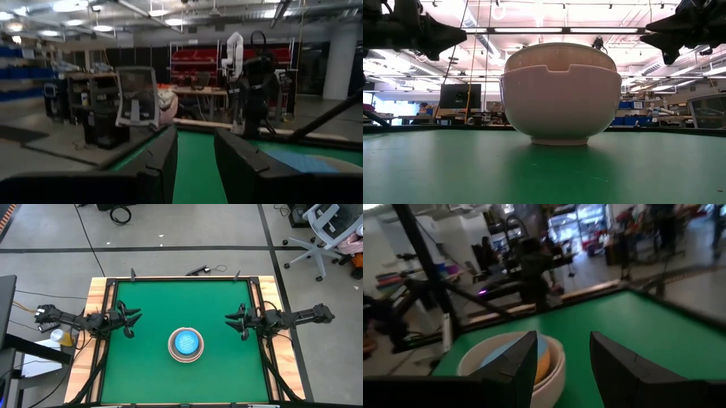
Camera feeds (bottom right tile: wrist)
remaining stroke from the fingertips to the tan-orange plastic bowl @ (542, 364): 13.4 cm
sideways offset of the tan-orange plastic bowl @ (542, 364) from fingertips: left 1.7 cm
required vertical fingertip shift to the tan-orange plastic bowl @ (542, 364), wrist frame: down 12.4 cm
